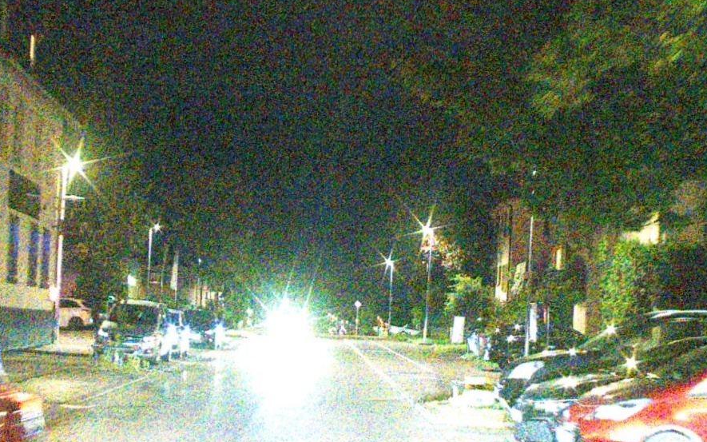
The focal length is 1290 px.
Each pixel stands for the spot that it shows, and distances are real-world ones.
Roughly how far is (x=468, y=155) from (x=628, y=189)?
109 inches

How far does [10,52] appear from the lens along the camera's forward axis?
3682 centimetres

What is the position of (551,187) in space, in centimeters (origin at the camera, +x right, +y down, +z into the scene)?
(341, -55, 2227)

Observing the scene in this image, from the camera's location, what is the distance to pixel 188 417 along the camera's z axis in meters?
18.7

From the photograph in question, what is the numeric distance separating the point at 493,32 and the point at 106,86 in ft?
139

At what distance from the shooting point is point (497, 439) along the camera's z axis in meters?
16.8

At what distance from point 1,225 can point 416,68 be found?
17.1m

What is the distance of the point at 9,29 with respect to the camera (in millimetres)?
37108

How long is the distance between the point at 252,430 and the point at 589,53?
7.90 meters

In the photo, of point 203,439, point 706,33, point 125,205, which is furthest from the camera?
point 125,205

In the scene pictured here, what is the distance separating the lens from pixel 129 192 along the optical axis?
31640mm

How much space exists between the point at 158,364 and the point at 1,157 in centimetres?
672

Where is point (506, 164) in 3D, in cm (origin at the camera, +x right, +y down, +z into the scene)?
(254, -89, 2138)

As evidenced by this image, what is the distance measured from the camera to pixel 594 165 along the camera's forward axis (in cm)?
1984

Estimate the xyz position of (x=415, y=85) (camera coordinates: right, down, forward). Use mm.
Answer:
(1077, -2232, 22743)

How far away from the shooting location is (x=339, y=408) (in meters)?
21.6

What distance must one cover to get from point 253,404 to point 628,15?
12.9 m

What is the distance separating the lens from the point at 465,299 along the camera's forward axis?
71.9 meters

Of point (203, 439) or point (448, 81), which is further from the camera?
point (448, 81)

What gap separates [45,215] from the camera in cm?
4063

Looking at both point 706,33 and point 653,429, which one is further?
point 653,429

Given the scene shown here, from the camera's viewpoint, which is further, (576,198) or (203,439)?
(576,198)

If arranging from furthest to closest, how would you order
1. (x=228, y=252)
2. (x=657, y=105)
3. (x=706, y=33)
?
(x=228, y=252)
(x=657, y=105)
(x=706, y=33)
